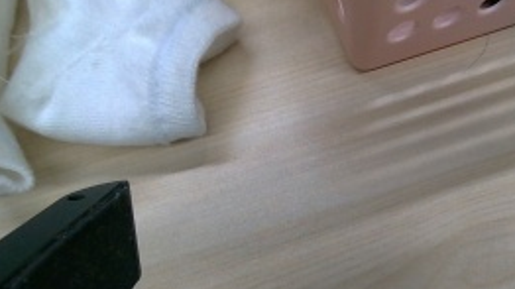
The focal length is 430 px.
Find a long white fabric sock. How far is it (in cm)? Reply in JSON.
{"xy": [132, 20], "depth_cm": 13.6}
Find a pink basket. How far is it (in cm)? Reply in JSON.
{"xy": [409, 6], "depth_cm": 12.3}
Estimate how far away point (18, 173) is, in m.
0.141
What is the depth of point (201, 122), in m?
0.139
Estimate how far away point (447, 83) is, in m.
0.152
